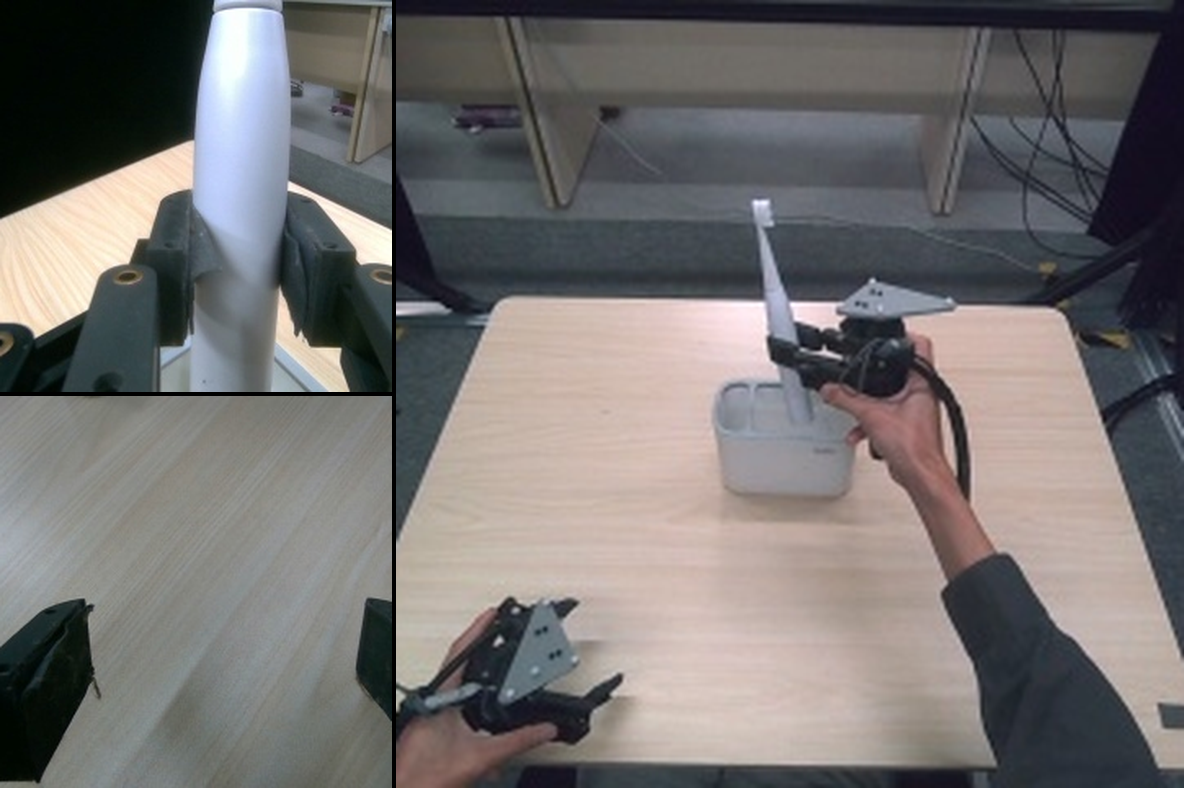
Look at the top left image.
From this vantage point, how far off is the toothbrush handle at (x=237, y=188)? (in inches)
3 in

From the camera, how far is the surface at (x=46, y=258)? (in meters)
0.38 m

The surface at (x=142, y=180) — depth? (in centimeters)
50 cm

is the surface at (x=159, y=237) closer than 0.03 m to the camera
no

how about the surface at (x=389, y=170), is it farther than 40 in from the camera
yes

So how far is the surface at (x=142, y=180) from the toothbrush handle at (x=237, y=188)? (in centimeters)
42 cm

